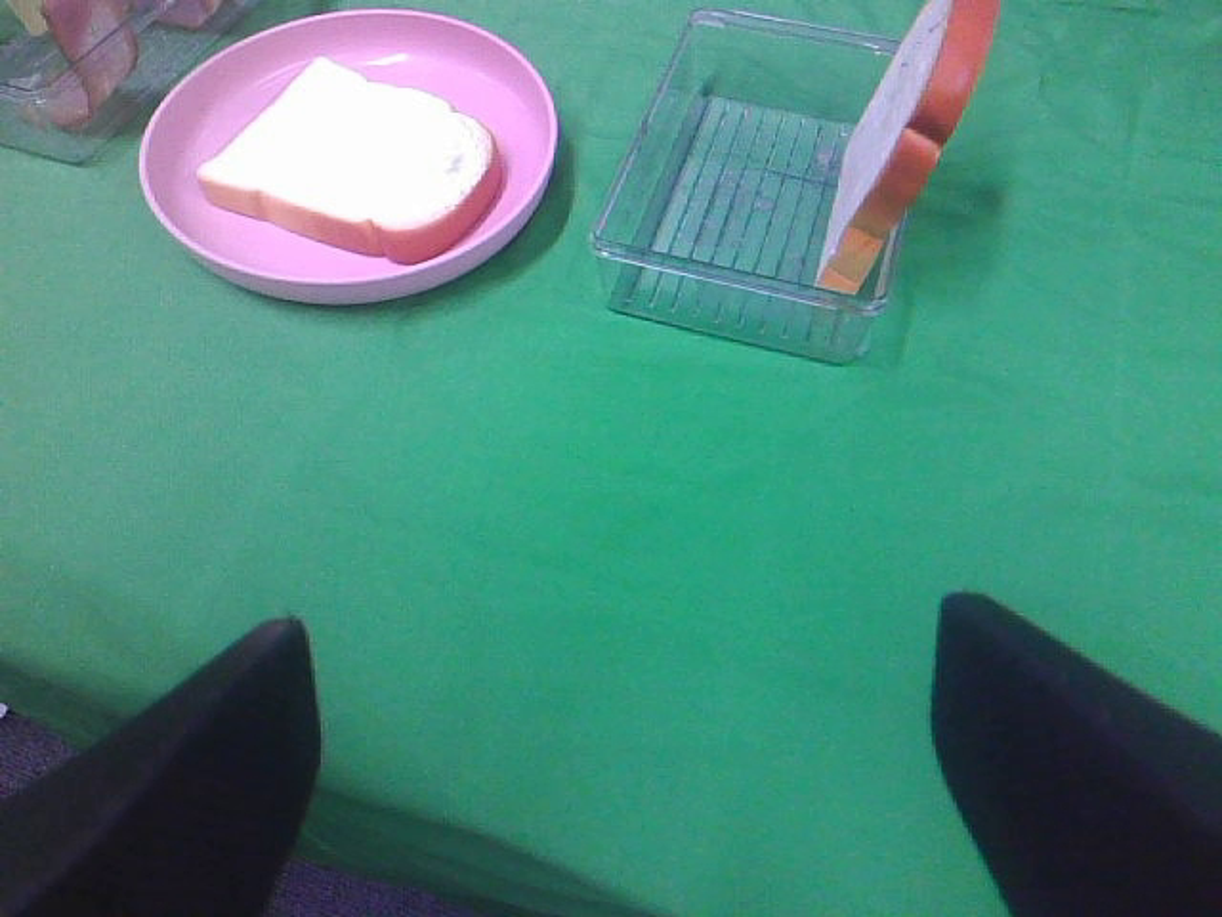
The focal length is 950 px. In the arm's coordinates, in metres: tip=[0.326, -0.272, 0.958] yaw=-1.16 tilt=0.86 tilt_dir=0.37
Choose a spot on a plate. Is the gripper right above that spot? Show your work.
Plate: at (526, 96)
Where the gripper would land: (559, 842)
Error right in the picture ≈ -0.026 m
Error up in the picture ≈ 0.364 m
Picture right, in the arm's axes = (cos(yaw), sin(yaw)) = (cos(-1.16), sin(-1.16)) = (0.399, -0.917)
Picture up, in the arm's axes = (-sin(yaw), cos(yaw)) = (0.917, 0.399)
Move = error right × picture right + error up × picture up = -0.026 × (0.399, -0.917) + 0.364 × (0.917, 0.399) = (0.323, 0.169) m
New position = tip + move = (0.326, -0.272) + (0.323, 0.169) = (0.649, -0.103) m
Distance to move = √(0.323² + 0.169²) = 0.365 m
Lined up (within 0.02 m)? 0.365 ≥ 0.02, so no
